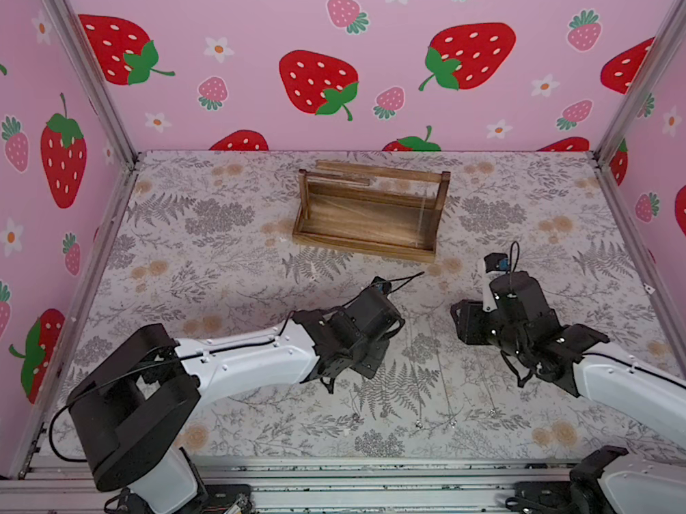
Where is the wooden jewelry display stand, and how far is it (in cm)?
(344, 205), 113.6 cm
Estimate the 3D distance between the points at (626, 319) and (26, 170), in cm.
114.2
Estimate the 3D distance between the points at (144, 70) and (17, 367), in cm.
62.8
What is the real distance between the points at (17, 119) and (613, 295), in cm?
115.3
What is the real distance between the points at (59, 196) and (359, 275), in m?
0.617
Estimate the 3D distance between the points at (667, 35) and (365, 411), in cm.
93.7
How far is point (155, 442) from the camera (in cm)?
44.6
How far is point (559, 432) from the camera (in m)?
0.832
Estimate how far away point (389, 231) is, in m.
1.093
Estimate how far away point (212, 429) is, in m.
0.833
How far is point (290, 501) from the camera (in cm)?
77.6
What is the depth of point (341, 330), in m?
0.675
